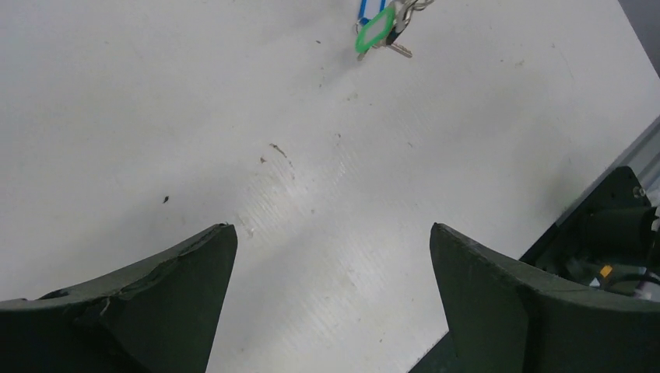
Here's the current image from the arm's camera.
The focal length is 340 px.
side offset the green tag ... 4 cm right
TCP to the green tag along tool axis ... 21 cm
